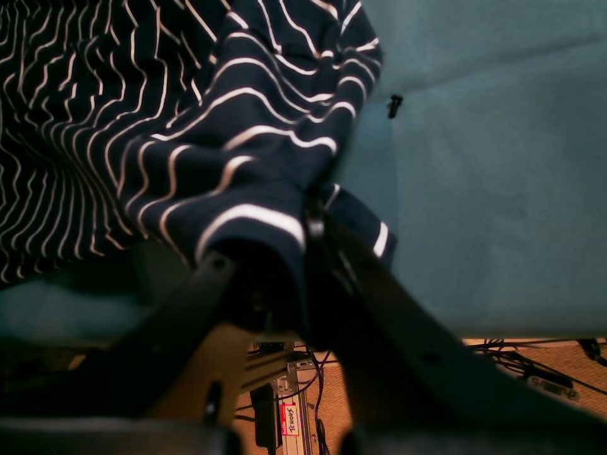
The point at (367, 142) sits 259 mm from the camera.
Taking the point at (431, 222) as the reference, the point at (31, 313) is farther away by 130 mm.
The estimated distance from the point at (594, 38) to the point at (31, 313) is 539 mm.
